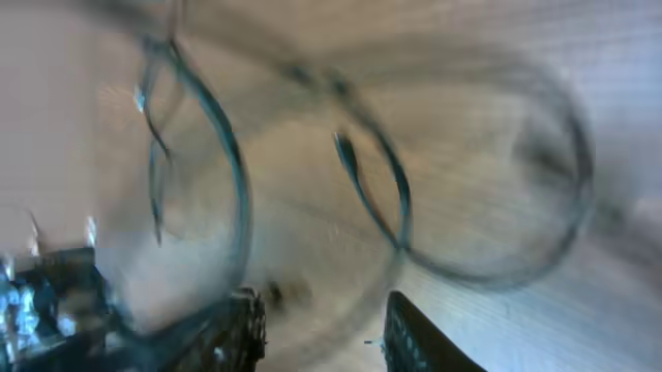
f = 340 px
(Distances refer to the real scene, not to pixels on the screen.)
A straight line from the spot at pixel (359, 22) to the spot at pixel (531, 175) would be 16.9cm long.
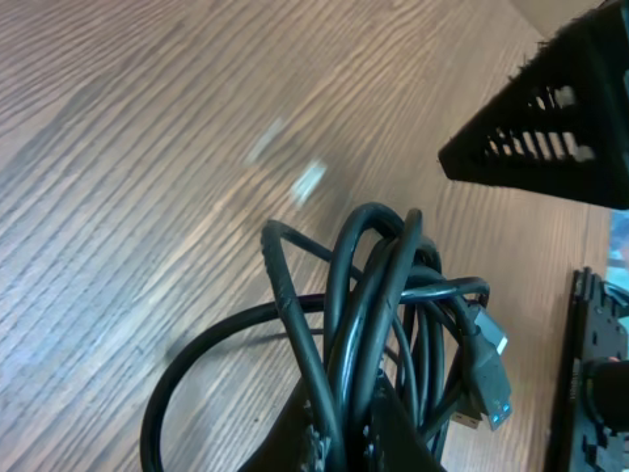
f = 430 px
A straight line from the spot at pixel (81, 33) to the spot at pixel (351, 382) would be 34.9cm long.
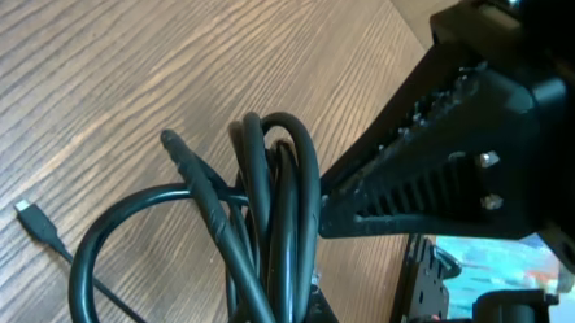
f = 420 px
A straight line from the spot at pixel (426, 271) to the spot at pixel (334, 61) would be 29.8cm long.
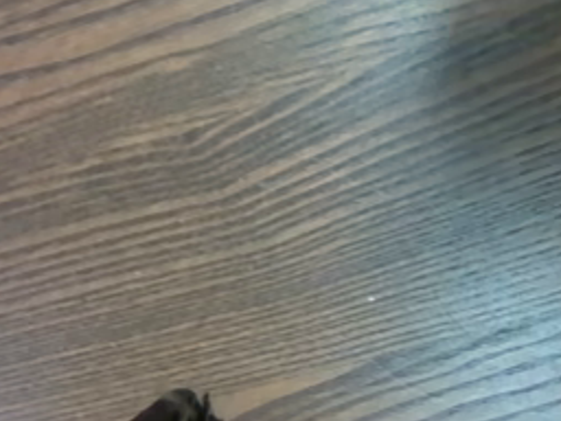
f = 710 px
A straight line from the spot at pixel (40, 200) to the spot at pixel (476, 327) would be 14.5cm long.
